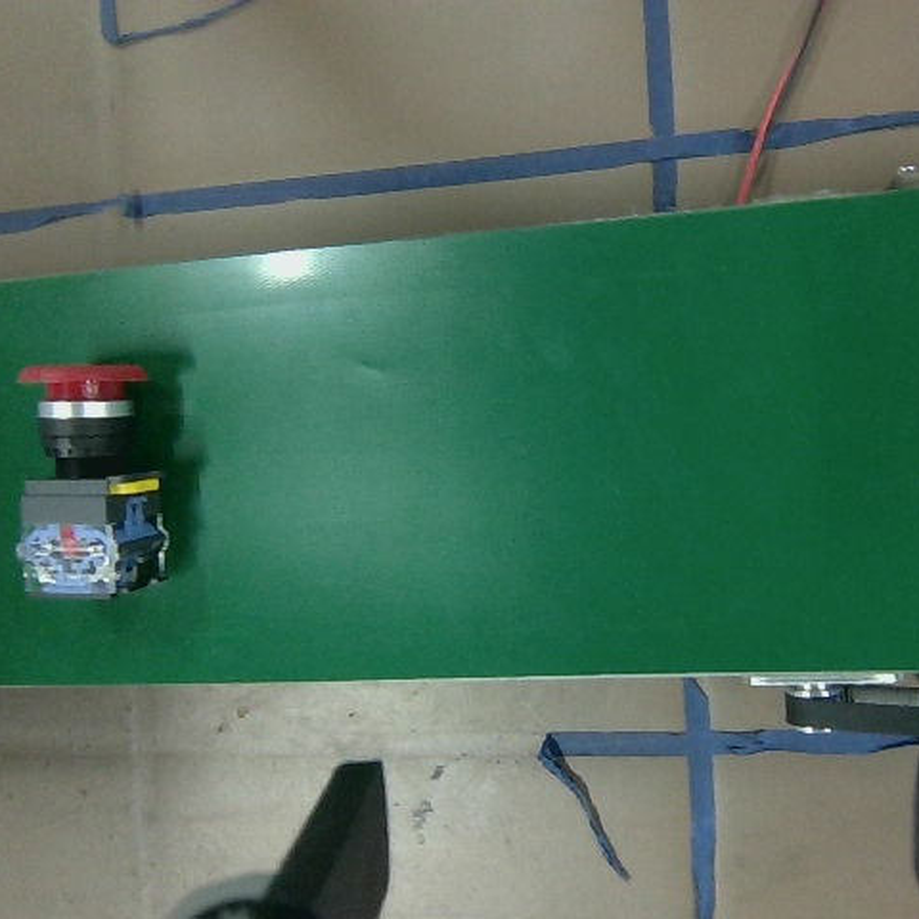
finger-to-red-capped button at column 67, row 381 gap ... 250 millimeters
